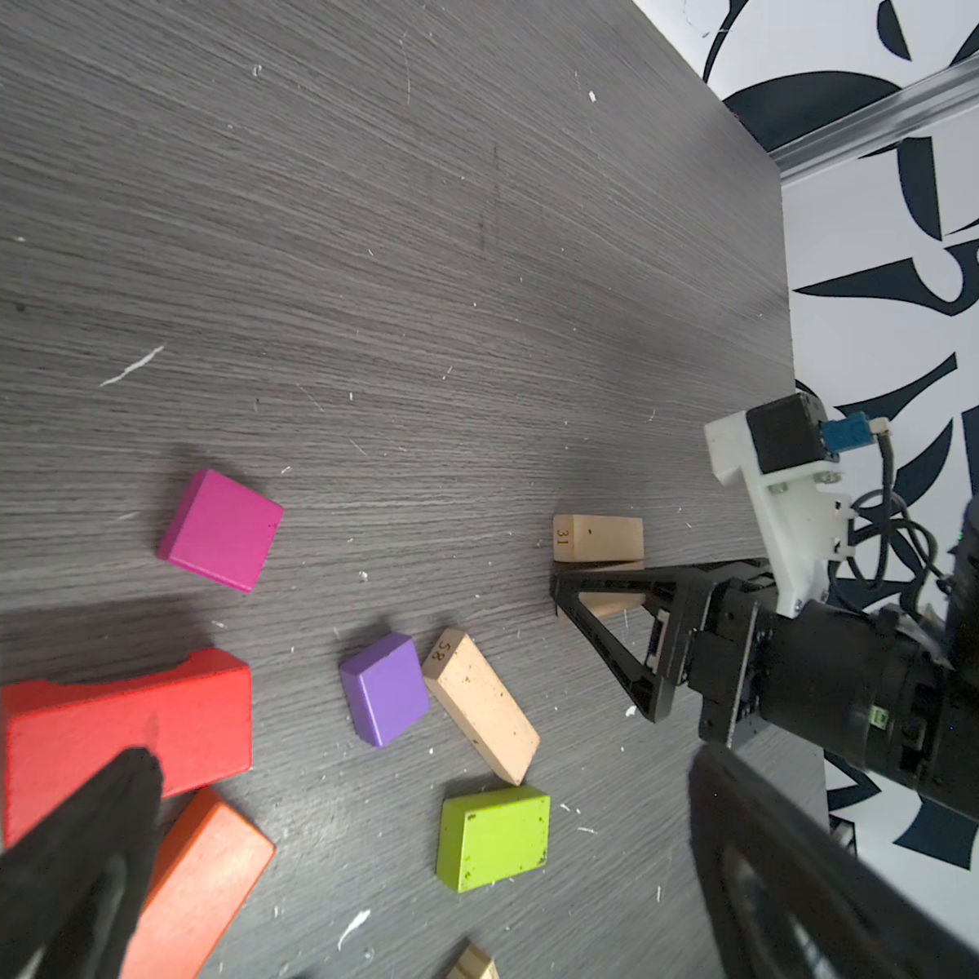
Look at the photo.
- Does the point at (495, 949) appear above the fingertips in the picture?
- no
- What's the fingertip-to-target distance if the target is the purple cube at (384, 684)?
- around 12.5 cm
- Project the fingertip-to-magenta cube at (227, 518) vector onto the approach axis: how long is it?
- around 9.3 cm
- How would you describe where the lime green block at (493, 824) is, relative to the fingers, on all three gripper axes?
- 3.5 cm to the right, 15.8 cm down, 9.2 cm forward
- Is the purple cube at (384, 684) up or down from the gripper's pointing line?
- down
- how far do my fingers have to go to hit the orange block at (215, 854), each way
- 6.2 cm to the left, 8.9 cm down, 4.0 cm forward
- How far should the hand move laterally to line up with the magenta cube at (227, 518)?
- 6.1 cm to the left
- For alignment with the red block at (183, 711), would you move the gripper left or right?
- left
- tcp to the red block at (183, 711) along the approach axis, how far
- around 4.8 cm
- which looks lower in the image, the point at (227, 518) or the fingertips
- the fingertips
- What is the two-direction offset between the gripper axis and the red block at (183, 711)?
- 6.5 cm to the left, 3.9 cm down
